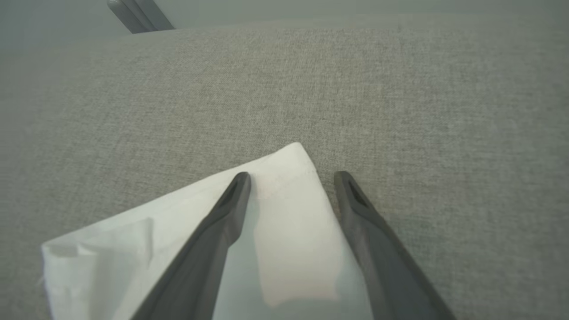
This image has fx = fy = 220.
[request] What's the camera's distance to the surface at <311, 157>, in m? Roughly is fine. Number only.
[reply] 0.11
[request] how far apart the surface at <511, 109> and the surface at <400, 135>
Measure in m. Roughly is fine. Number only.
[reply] 0.06
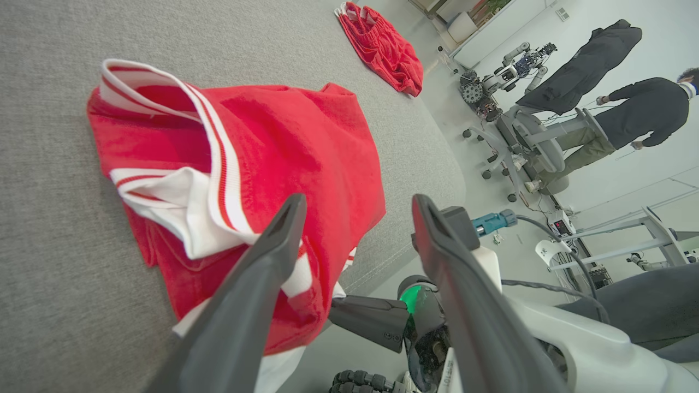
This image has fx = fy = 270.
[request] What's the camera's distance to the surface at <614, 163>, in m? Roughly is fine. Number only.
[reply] 2.43
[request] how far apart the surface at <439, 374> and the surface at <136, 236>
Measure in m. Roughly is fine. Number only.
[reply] 0.18
